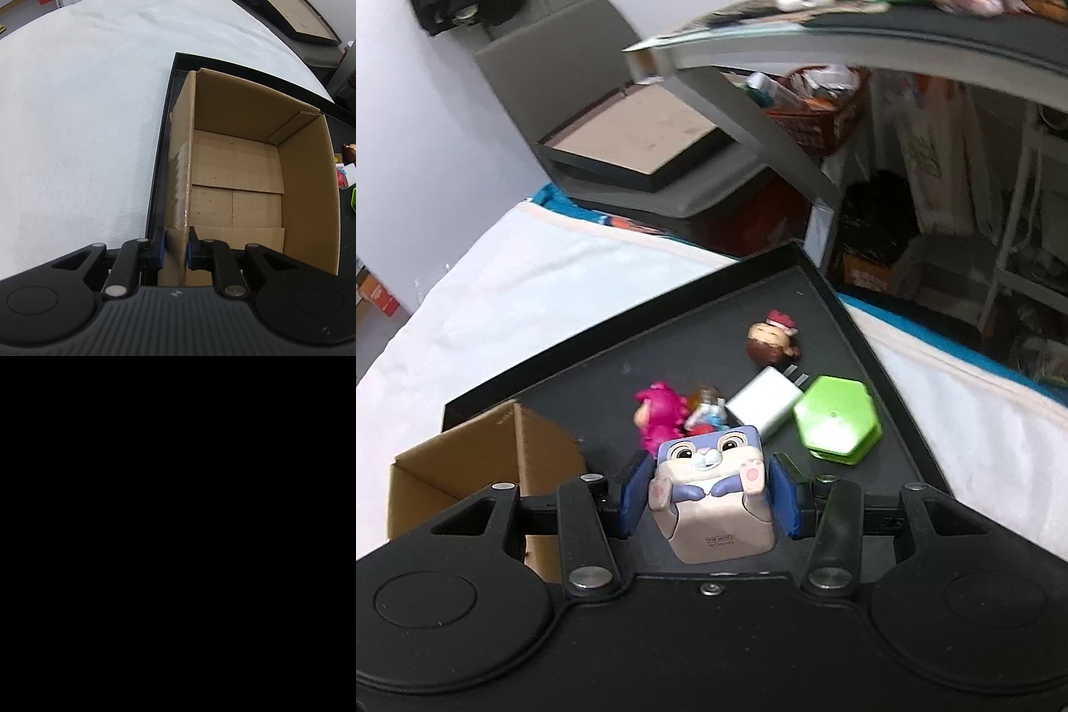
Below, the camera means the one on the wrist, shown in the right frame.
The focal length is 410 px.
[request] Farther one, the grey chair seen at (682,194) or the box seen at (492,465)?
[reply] the grey chair
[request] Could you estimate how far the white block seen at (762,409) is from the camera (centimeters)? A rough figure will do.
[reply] 30 cm
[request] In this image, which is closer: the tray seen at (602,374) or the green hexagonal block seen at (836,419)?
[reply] the green hexagonal block
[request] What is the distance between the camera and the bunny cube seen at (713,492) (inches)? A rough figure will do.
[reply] 5 in
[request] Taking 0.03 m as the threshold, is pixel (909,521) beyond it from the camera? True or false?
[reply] true
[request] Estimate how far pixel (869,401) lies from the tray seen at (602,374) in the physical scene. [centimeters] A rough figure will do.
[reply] 25 cm
